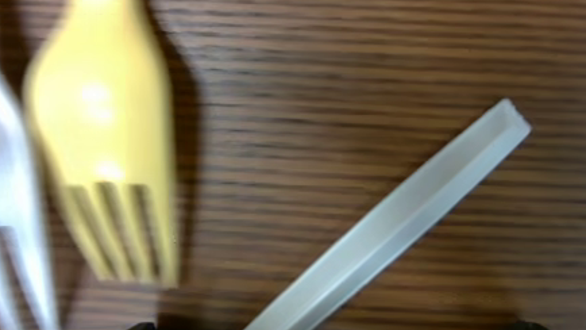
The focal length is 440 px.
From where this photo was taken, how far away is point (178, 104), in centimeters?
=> 9.5 centimeters.
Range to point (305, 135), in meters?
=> 0.092 meters.
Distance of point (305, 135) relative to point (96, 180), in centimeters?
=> 4.1 centimeters.
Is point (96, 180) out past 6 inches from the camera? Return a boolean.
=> False
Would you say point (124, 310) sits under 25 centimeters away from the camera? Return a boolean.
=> True
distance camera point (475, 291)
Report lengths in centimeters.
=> 9.1 centimeters.
